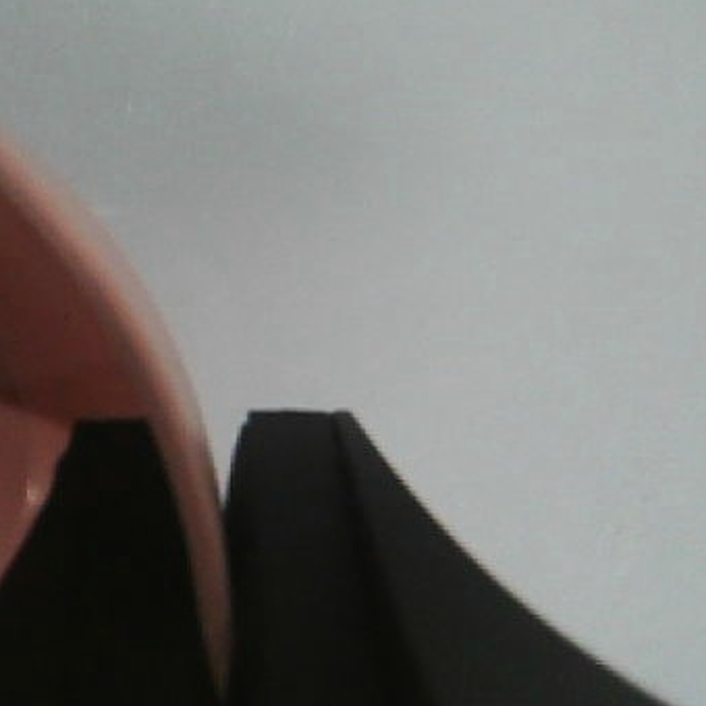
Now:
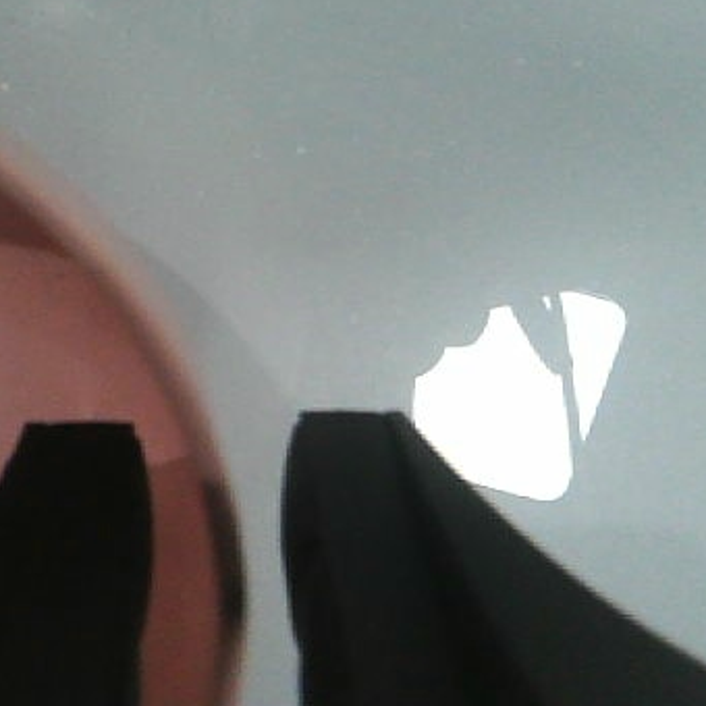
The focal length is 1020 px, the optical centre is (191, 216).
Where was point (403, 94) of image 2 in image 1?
[395, 310]
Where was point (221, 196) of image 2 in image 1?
[288, 361]
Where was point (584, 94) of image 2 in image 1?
[492, 317]
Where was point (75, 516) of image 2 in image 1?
on the gripper
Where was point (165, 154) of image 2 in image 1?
[257, 334]
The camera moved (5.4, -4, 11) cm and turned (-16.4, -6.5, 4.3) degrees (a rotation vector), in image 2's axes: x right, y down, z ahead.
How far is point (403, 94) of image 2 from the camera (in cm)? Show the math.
Same point in image 1: (395, 310)
Lens distortion: small
Without the rotation = (395, 310) rotated by (16.4, 6.5, -4.3) degrees = (520, -8)
Shift in x = 520 − 403 = 117 px
Pixels from centre = 520 − 191 = 329 px
Depth = (focal length × move right − pixels from centre × move ahead) ÷ shift = (1020 × 5.4 − 329 × 11) ÷ 117 = (5508 − 3619) ÷ 117 = 1889 ÷ 117 = 16.1 cm
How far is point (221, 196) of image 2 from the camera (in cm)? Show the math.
Same point in image 1: (288, 361)
Lens distortion: small
Without the rotation = (288, 361) rotated by (16.4, 6.5, -4.3) degrees = (407, 55)
Shift in x = 407 − 221 = 186 px
Pixels from centre = 407 − 191 = 216 px
Depth = (focal length × move right − pixels from centre × move ahead) ÷ shift = (1020 × 5.4 − 216 × 11) ÷ 186 = (5508 − 2376) ÷ 186 = 3132 ÷ 186 = 16.8 cm
